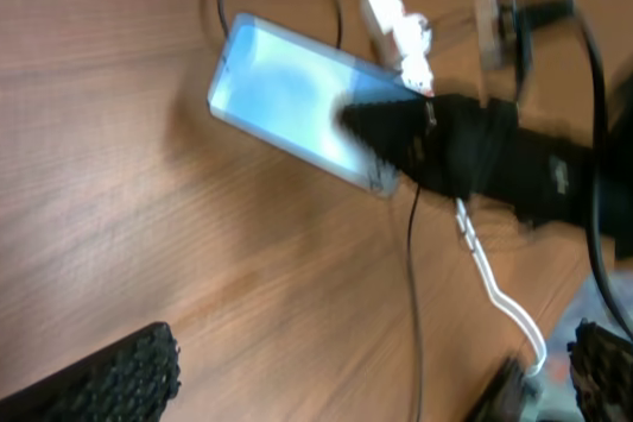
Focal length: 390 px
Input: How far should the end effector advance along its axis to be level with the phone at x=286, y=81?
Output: 21.4 cm.
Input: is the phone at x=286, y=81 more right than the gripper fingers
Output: No.
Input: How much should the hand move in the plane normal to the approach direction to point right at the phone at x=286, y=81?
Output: Left 5.6 cm, then up 3.3 cm.
